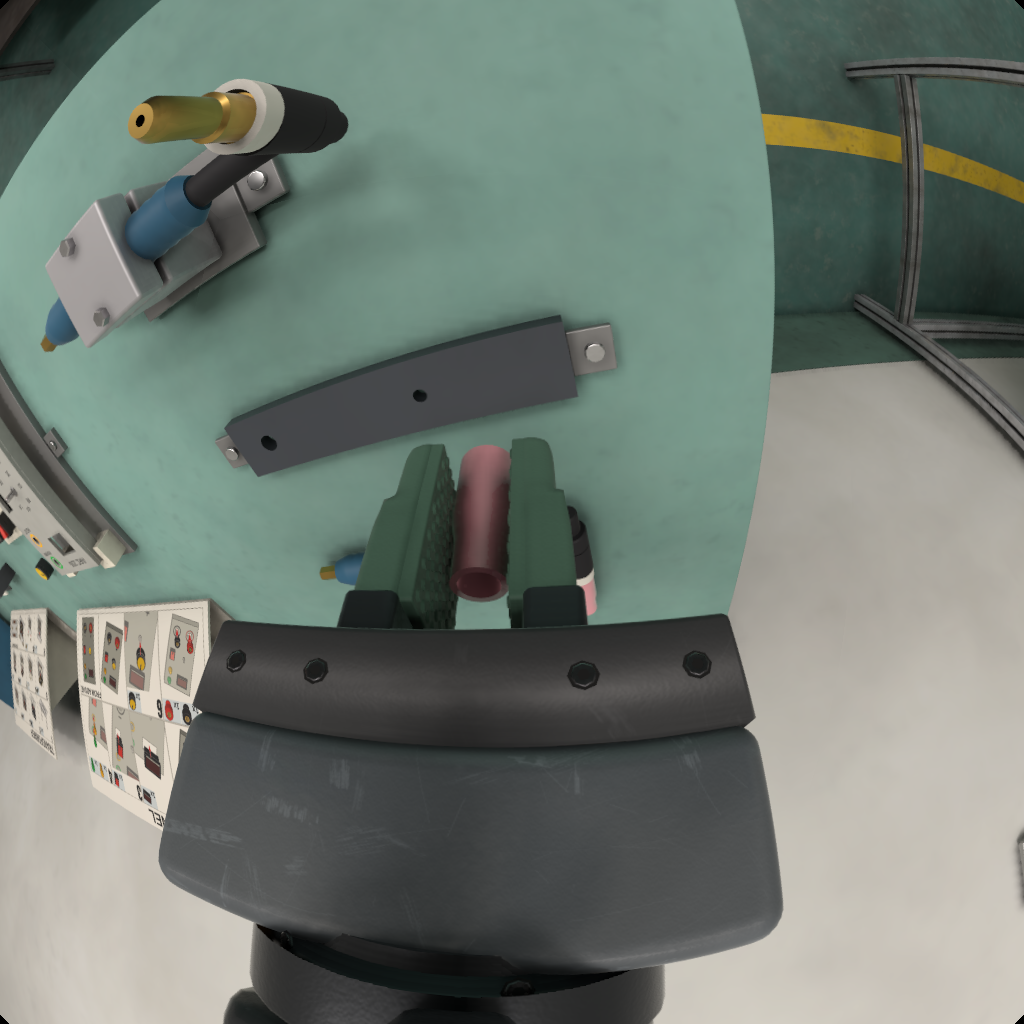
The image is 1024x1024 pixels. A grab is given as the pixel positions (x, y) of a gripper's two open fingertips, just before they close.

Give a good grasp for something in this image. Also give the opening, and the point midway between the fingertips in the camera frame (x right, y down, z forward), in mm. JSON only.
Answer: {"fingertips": [[354, 348], [402, 446]], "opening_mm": 63, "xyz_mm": [-69, -58, 214]}

